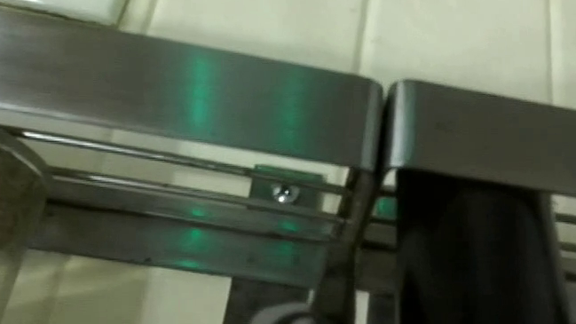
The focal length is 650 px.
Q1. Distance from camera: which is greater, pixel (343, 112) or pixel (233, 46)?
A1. Pixel (233, 46).

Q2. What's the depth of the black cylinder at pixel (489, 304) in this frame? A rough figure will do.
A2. Approx. 13cm.

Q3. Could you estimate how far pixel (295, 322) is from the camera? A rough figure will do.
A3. Approx. 12cm.

